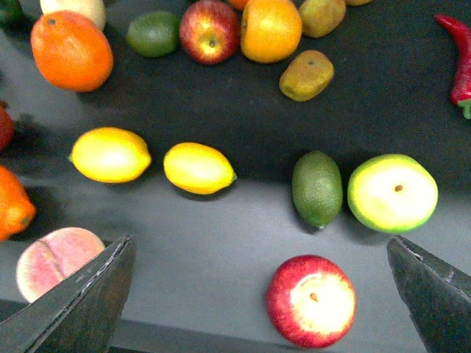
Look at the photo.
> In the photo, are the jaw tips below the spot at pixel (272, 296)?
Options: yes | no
no
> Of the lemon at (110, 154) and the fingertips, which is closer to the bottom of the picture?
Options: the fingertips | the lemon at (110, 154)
the fingertips
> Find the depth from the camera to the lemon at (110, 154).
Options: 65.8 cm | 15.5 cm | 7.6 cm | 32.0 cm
32.0 cm
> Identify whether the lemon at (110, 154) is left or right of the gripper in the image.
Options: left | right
left
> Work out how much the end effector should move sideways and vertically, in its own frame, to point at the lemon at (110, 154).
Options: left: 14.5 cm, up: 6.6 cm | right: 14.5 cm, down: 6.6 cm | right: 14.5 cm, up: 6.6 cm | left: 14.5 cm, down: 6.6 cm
left: 14.5 cm, down: 6.6 cm
